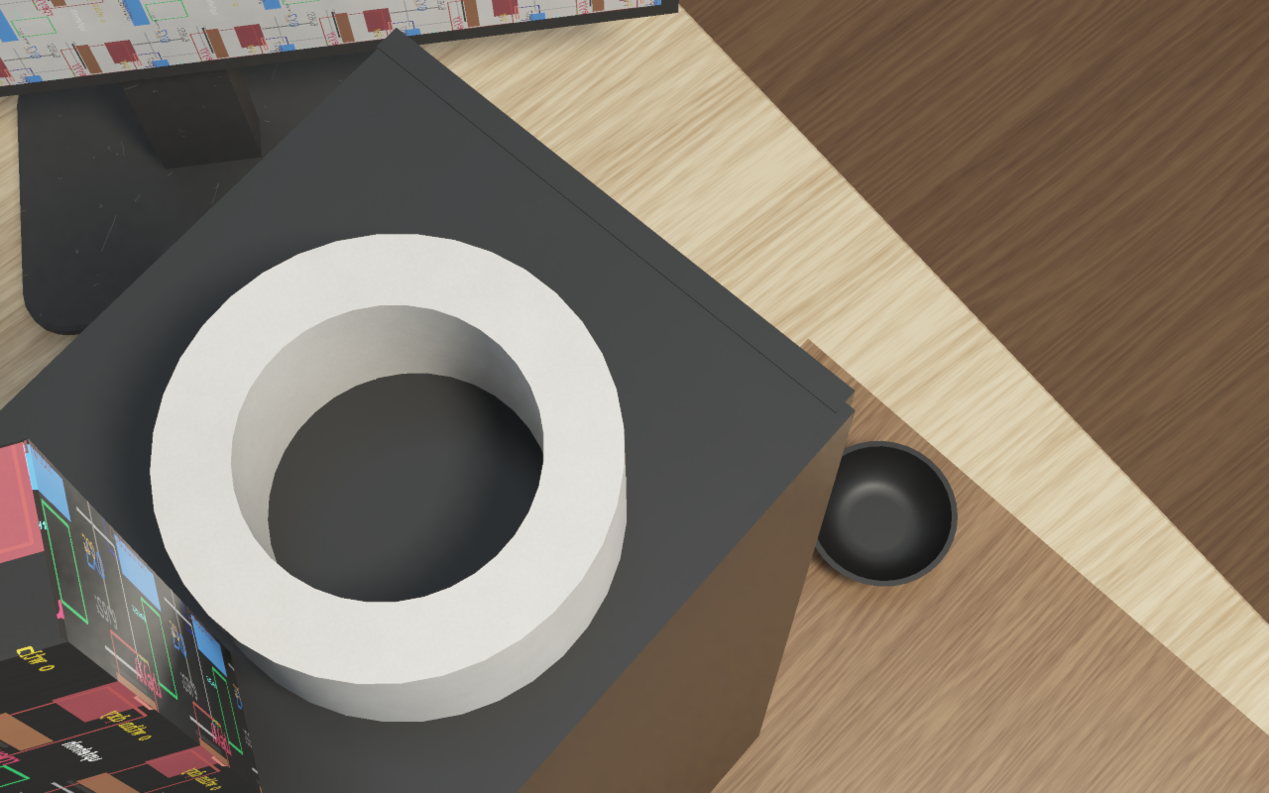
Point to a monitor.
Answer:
[188,112]

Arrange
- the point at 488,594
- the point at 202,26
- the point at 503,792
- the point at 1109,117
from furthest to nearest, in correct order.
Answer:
the point at 1109,117, the point at 202,26, the point at 503,792, the point at 488,594

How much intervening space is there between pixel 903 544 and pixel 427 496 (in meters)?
0.54

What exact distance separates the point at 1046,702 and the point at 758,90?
1.256 feet

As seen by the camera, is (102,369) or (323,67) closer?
(102,369)

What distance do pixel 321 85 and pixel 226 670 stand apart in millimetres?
676

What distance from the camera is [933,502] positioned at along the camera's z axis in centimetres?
101.8

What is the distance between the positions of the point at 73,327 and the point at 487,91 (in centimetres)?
26.8

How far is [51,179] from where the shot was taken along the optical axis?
1090 millimetres

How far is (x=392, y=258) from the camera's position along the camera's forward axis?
0.48m

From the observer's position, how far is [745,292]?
1.07m

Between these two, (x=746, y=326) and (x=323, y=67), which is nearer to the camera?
(x=746, y=326)

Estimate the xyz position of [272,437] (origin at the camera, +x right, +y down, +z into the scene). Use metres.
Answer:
(-0.095, 0.011, 0.504)

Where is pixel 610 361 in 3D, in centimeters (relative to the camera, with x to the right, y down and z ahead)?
(-0.7, -1.0, 52.7)

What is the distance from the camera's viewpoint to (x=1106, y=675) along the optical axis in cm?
99.8

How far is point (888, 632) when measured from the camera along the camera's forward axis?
1007 mm

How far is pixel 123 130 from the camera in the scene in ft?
3.61

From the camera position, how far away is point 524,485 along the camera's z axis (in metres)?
0.52

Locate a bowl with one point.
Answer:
[887, 515]
